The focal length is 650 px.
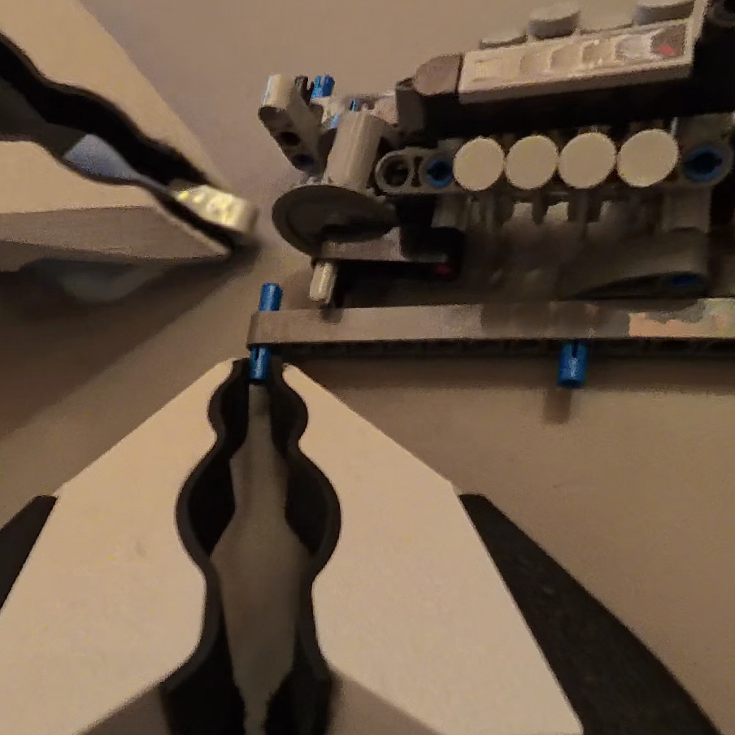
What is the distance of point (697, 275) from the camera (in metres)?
0.124

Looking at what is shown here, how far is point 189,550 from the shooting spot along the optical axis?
0.082 metres

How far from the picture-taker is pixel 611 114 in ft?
0.382

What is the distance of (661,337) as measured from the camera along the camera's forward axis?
128mm

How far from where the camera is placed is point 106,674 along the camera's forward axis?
0.063 metres

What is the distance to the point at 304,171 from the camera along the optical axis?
0.170 meters

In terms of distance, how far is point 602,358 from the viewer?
0.140 m
